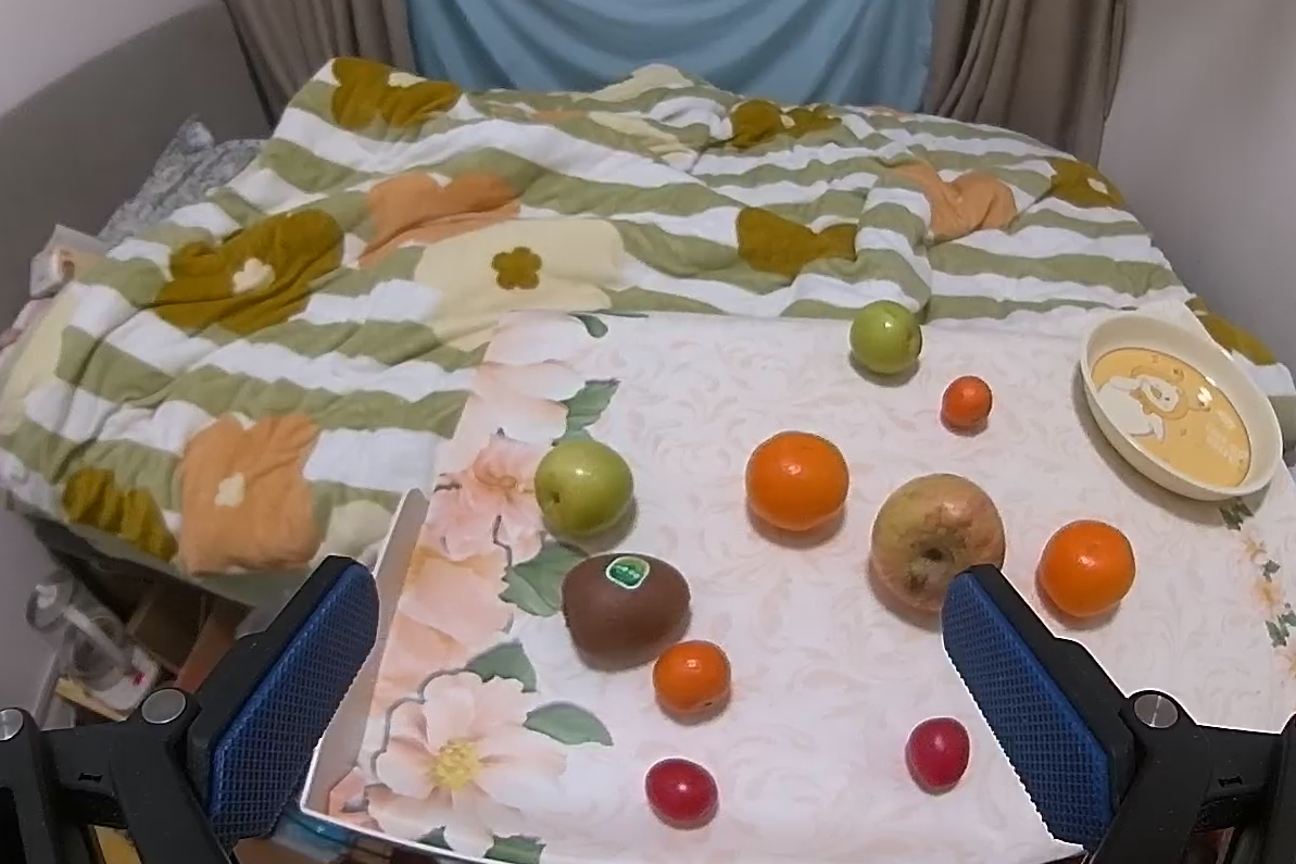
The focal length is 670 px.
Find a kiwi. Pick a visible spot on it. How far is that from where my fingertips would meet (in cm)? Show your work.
Where the fingertips would meet: at (662, 548), depth: about 13.1 cm
Kiwi: at (626, 608), depth: about 30.4 cm
Ahead = object depth - fingertip depth = 30.4 - 13.1 = 17.3 cm
Right of the fingertips: about -1.7 cm
Down from the fingertips: about 7.7 cm
Straight-line distance = sqrt(ahead^2 + right^2 + down^2) = sqrt(17.3^2 + (-1.7)^2 + 7.7^2) = 19.0 cm
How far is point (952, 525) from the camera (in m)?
0.299
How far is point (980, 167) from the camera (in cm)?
111.8
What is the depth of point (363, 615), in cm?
9.9
